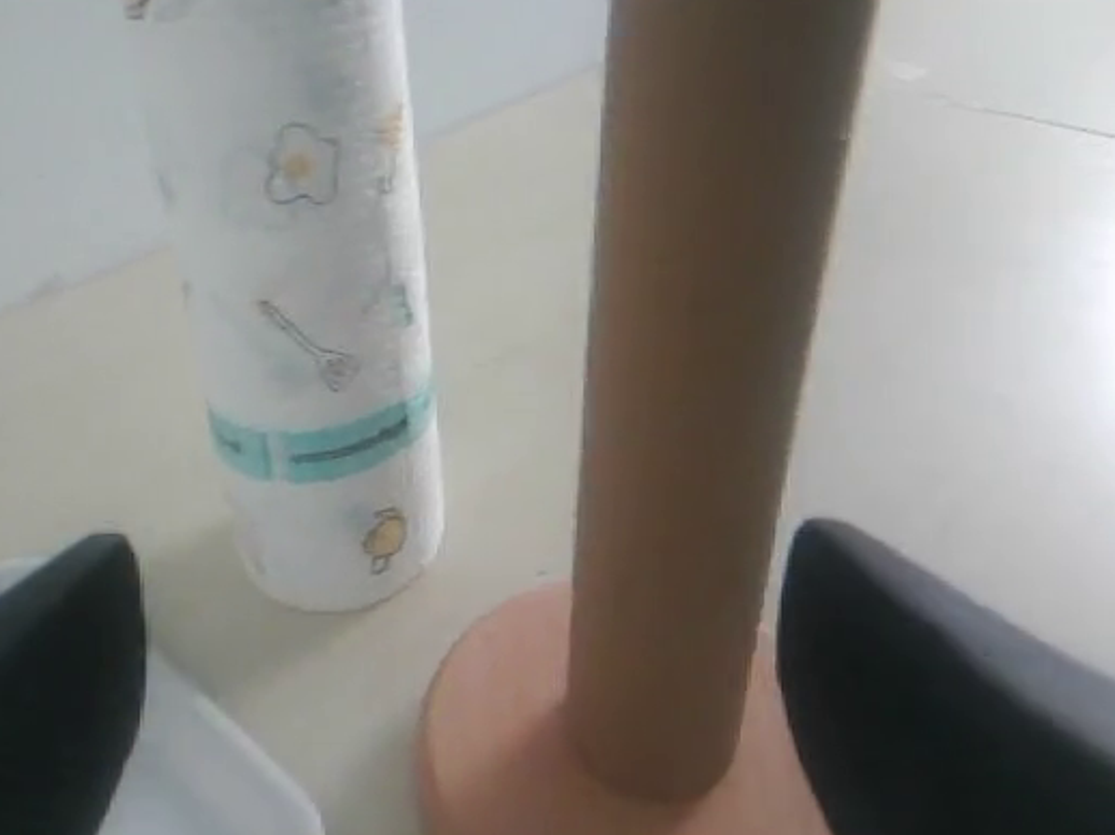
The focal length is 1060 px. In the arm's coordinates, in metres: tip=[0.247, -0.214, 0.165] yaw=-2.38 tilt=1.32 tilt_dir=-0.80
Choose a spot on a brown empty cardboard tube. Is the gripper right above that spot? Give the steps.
Brown empty cardboard tube: at (715, 328)
Spot straight below the gripper: below the image
Gap right in the image ≈ 0.049 m
Gap up in the image ≈ 0.104 m
Image right, in the arm's axes = (cos(yaw), sin(yaw)) = (cos(-2.38), sin(-2.38)) = (-0.724, -0.690)
Image up, in the arm's axes = (-sin(yaw), cos(yaw)) = (0.690, -0.724)
Move = gap right × image right + gap up × image up = 0.049 × (-0.724, -0.690) + 0.104 × (0.690, -0.724) = (0.036, -0.109) m
Goal = tip + move = (0.247, -0.214) + (0.036, -0.109) = (0.283, -0.323) m
Distance to move = √(0.036² + (-0.109)²) = 0.115 m
Lined up (within 0.02 m)? 0.115 ≥ 0.02, so no
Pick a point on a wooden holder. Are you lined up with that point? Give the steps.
Wooden holder: at (597, 823)
Spot straight below the gripper: below the image
Gap right in the image ≈ 0.029 m
Gap up in the image ≈ 0.088 m
Image right, in the arm's axes = (cos(yaw), sin(yaw)) = (cos(-2.38), sin(-2.38)) = (-0.724, -0.690)
Image up, in the arm's axes = (-sin(yaw), cos(yaw)) = (0.690, -0.724)
Move = gap right × image right + gap up × image up = 0.029 × (-0.724, -0.690) + 0.088 × (0.690, -0.724) = (0.040, -0.084) m
Goal = tip + move = (0.247, -0.214) + (0.040, -0.084) = (0.287, -0.298) m
Distance to move = √(0.040² + (-0.084)²) = 0.093 m
Lined up (within 0.02 m)? 0.093 ≥ 0.02, so no
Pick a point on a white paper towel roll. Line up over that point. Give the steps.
White paper towel roll: at (319, 267)
Spot straight below the gripper: below the image
Gap right in the image ≈ -0.047 m
Gap up in the image ≈ 0.198 m
Image right, in the arm's axes = (cos(yaw), sin(yaw)) = (cos(-2.38), sin(-2.38)) = (-0.724, -0.690)
Image up, in the arm's axes = (-sin(yaw), cos(yaw)) = (0.690, -0.724)
Move = gap right × image right + gap up × image up = -0.047 × (-0.724, -0.690) + 0.198 × (0.690, -0.724) = (0.171, -0.111) m
Goal = tip + move = (0.247, -0.214) + (0.171, -0.111) = (0.418, -0.325) m
Distance to move = √(0.171² + (-0.111)²) = 0.204 m
Lined up before moving (within 0.02 m)? 0.204 ≥ 0.02, so no
